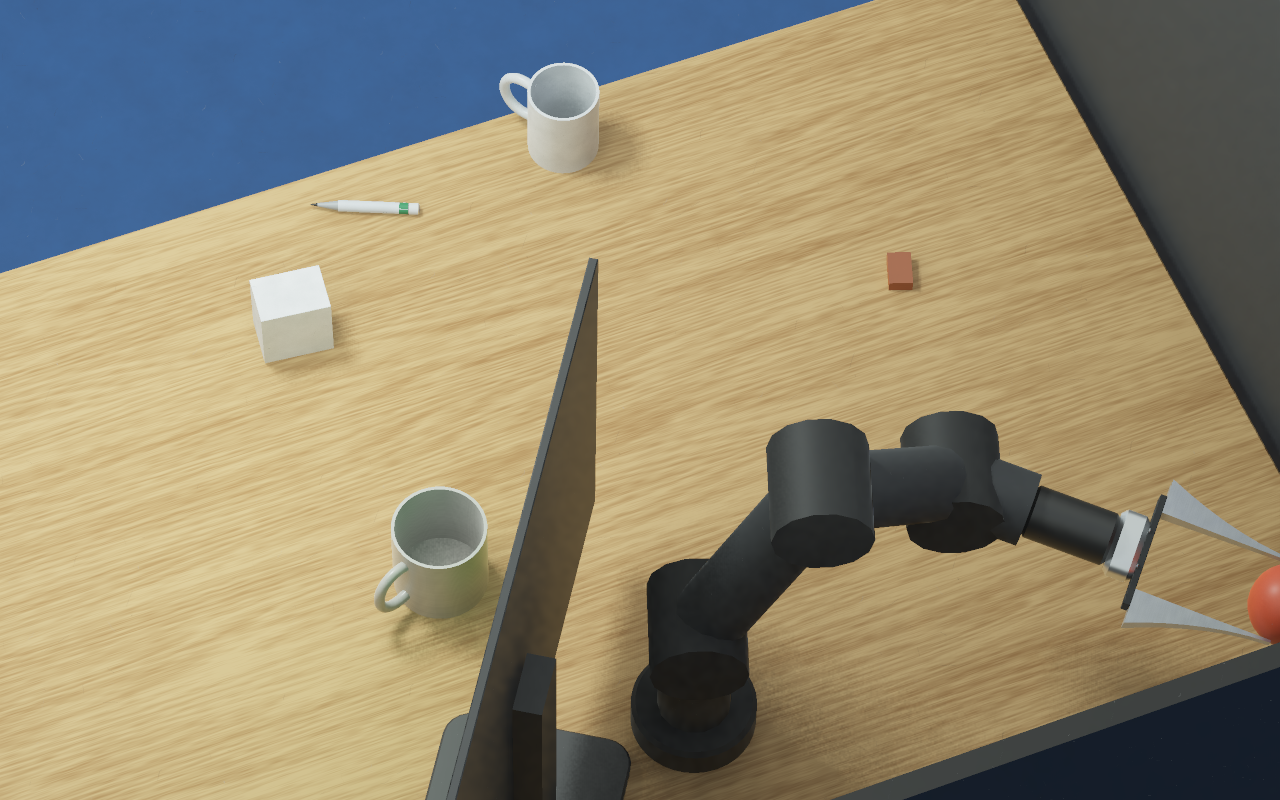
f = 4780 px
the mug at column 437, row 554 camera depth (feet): 14.2
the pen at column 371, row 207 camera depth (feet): 14.9
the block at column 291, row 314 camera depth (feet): 14.4
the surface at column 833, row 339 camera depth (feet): 14.7
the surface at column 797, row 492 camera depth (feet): 12.8
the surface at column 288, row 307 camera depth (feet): 14.5
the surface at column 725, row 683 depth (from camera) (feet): 13.5
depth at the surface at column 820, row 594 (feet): 14.2
